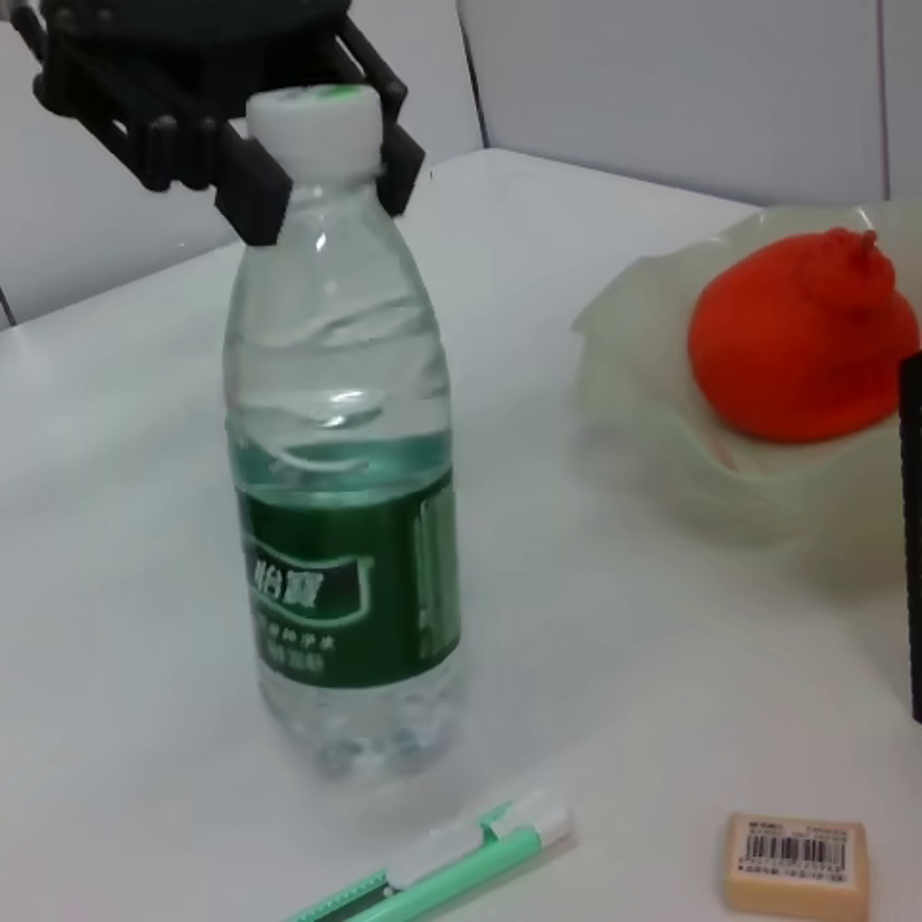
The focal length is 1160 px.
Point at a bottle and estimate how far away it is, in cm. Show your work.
Location: (339, 413)
Opposite edges: (230, 435), (450, 425)
Size in pixels = √((450 - 230)² + (435 - 425)²) = 220 px
Real size ≈ 5.7 cm
Distance from the camera = focal length × real size / size in pixels = 1160 × 5.7 / 220 = 30.1 cm
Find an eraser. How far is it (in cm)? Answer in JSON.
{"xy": [800, 869], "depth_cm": 27.6}
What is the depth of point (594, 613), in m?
0.398
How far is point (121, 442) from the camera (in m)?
0.627
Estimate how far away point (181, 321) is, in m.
0.775
